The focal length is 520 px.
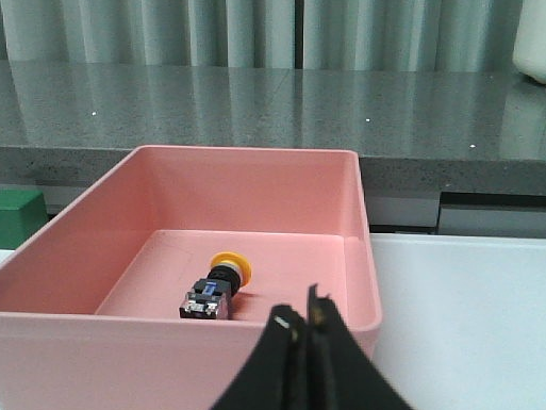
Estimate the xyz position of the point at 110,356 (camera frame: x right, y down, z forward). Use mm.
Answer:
(-90, 84, 299)

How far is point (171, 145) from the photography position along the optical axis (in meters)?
0.602

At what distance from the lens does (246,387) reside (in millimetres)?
80

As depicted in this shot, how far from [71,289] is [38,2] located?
39.11 inches

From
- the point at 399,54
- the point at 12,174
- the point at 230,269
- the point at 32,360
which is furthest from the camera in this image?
the point at 399,54

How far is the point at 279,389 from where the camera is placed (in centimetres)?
7.9

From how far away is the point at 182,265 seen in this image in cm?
53.3

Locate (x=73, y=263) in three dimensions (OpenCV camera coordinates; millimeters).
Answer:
(-159, 47, 429)

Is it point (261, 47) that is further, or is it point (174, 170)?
point (261, 47)

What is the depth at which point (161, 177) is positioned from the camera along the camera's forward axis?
58.2 centimetres

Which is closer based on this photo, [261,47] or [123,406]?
[123,406]

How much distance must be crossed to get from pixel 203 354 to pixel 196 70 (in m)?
0.882

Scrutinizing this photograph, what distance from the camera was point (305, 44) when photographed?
3.734 feet

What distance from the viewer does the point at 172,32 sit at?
1.182 meters

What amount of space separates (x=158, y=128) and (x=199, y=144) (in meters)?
0.096

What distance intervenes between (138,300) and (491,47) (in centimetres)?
95.9

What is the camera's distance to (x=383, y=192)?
0.595m
